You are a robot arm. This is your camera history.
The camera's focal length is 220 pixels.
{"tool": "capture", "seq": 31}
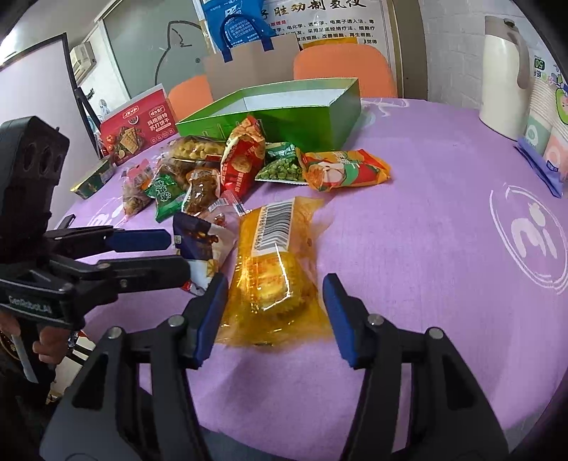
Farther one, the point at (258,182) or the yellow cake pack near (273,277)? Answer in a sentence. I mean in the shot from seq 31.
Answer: Given the point at (258,182) and the yellow cake pack near (273,277), the farther one from the lens is the point at (258,182).
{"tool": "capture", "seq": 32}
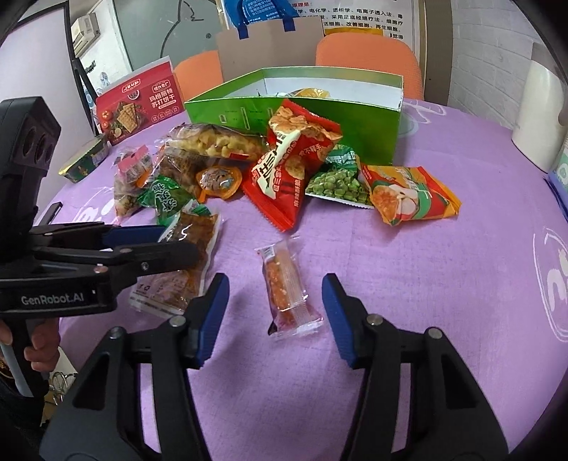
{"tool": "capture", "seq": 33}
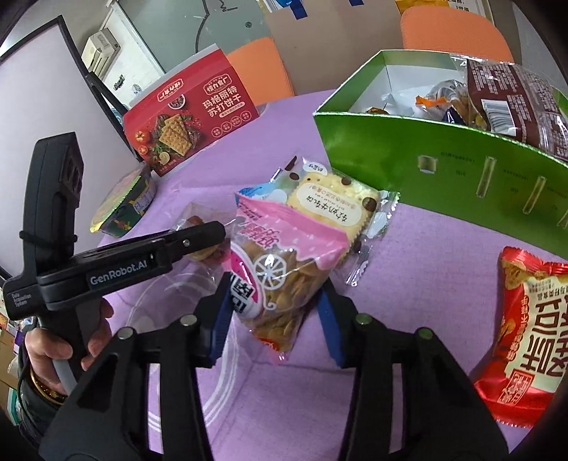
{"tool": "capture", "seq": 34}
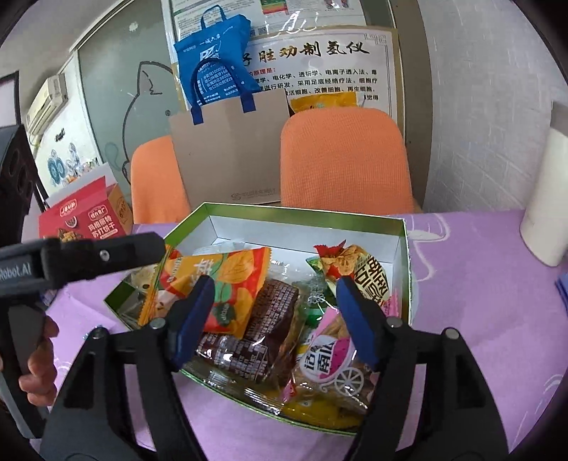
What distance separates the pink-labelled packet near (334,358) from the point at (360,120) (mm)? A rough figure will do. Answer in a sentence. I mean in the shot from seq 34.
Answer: The distance separating the pink-labelled packet near (334,358) and the point at (360,120) is roughly 569 millimetres.
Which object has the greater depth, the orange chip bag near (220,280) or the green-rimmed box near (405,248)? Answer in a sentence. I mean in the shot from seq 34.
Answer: Ranking the orange chip bag near (220,280) and the green-rimmed box near (405,248) by depth, the farther comes out as the green-rimmed box.
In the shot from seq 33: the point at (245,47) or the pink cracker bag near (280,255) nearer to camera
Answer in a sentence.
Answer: Comparing the point at (245,47) and the pink cracker bag near (280,255), the smaller distance from the camera belongs to the pink cracker bag near (280,255).
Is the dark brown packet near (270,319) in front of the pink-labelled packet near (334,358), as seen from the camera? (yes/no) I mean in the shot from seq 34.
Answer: No
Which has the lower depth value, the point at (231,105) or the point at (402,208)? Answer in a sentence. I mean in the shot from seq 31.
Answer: Checking the point at (231,105) against the point at (402,208), the one with less depth is the point at (402,208).
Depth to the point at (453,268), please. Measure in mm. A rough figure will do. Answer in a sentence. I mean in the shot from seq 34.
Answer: The point at (453,268) is at a depth of 207 millimetres.
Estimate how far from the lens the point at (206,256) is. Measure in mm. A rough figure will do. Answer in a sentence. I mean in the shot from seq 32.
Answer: The camera sees the point at (206,256) at a depth of 152 millimetres.
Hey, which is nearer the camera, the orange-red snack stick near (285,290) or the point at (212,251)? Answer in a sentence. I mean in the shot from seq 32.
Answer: When the orange-red snack stick near (285,290) and the point at (212,251) are compared by distance to the camera, the closer is the orange-red snack stick near (285,290).
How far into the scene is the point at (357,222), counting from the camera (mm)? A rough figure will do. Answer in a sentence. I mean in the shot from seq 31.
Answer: From the lens, the point at (357,222) is about 172 millimetres away.
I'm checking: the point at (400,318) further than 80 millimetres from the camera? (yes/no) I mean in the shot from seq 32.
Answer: Yes
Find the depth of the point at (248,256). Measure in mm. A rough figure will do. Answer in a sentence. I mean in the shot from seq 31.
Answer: From the look of it, the point at (248,256) is 122 millimetres from the camera.
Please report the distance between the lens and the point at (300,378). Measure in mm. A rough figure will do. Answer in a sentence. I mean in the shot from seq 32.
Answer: The distance from the camera to the point at (300,378) is 96 millimetres.
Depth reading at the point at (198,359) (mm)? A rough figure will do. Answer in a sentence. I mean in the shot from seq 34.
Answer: The point at (198,359) lies at roughly 125 millimetres from the camera.
